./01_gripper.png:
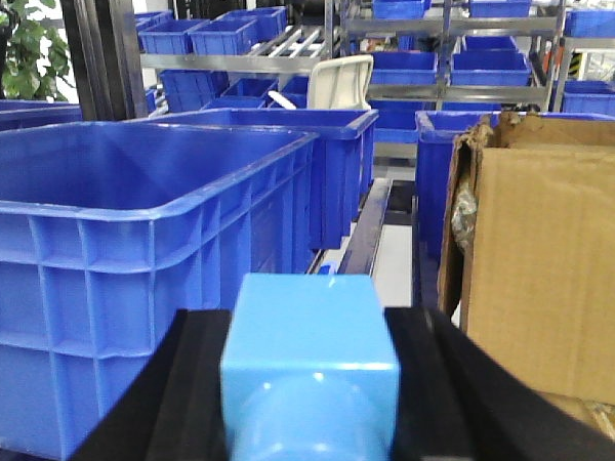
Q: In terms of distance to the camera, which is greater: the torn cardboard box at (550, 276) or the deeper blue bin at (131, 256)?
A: torn cardboard box
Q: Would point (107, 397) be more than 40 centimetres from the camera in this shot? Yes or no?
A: no
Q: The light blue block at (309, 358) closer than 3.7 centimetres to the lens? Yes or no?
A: no
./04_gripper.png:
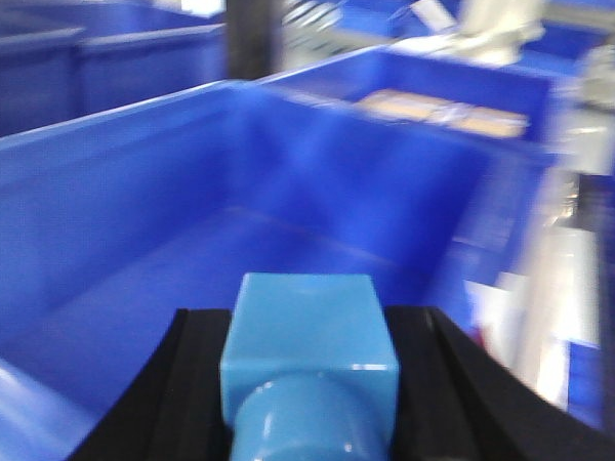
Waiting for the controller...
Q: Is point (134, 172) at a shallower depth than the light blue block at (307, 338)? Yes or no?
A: no
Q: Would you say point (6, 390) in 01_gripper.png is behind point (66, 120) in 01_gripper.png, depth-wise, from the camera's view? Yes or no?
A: no
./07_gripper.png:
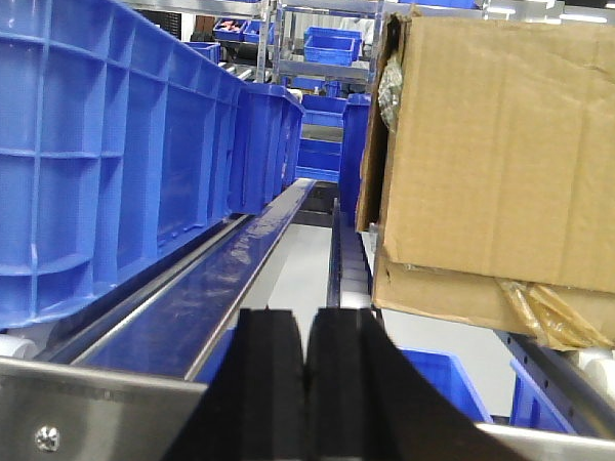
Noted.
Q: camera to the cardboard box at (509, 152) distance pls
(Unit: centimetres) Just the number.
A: 32
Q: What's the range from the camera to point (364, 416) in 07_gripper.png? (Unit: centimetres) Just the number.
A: 8
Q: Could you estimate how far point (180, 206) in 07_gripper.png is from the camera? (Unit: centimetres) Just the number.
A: 44
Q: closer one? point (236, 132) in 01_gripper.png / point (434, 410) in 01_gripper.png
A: point (434, 410) in 01_gripper.png
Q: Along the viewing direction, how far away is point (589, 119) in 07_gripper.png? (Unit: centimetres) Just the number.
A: 30
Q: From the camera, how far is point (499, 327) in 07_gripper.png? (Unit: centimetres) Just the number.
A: 34
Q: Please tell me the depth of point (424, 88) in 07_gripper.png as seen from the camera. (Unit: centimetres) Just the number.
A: 32
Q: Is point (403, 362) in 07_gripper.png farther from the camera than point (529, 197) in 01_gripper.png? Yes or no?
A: no
